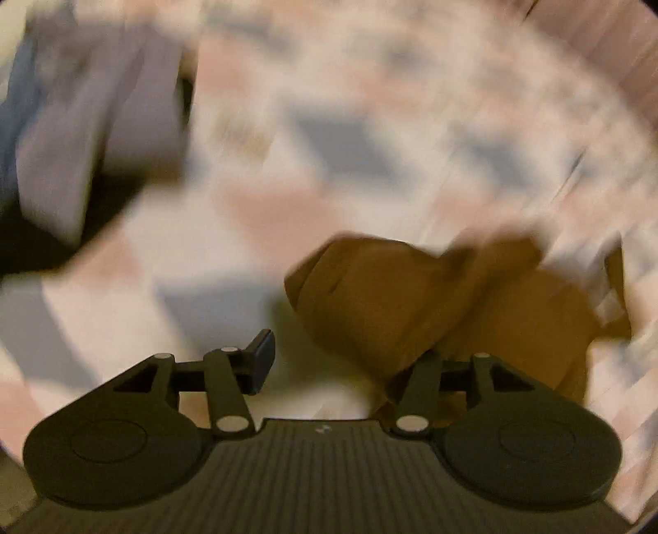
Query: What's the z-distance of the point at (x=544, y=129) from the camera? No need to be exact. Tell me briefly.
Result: The depth of the point at (x=544, y=129) is 0.50 meters.
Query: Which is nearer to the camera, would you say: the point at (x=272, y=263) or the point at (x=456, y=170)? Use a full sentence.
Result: Between the point at (x=272, y=263) and the point at (x=456, y=170), the lens is nearest to the point at (x=272, y=263).
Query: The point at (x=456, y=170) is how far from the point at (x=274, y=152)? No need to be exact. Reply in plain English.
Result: Straight-line distance, the point at (x=274, y=152) to the point at (x=456, y=170): 0.28 meters.
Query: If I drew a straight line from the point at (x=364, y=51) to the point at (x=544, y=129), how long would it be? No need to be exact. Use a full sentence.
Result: The distance from the point at (x=364, y=51) to the point at (x=544, y=129) is 0.43 meters.
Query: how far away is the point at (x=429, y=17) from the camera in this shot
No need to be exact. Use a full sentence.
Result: The point at (x=429, y=17) appears at a camera distance of 0.55 meters.
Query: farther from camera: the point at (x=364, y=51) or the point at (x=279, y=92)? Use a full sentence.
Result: Comparing the point at (x=279, y=92) and the point at (x=364, y=51), the more distant object is the point at (x=364, y=51).
